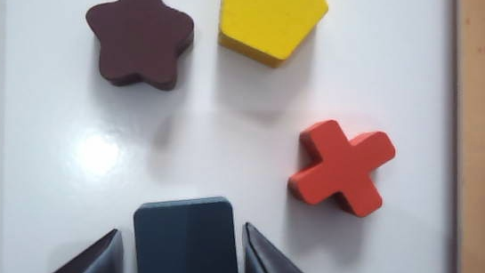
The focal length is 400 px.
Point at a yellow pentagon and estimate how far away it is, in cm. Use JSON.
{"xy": [274, 3], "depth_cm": 13.4}
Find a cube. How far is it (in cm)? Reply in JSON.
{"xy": [185, 242], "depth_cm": 12.9}
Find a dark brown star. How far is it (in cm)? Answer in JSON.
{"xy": [143, 34], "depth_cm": 13.3}
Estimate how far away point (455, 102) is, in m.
0.149
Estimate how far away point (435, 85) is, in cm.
14.9
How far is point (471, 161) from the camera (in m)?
0.143
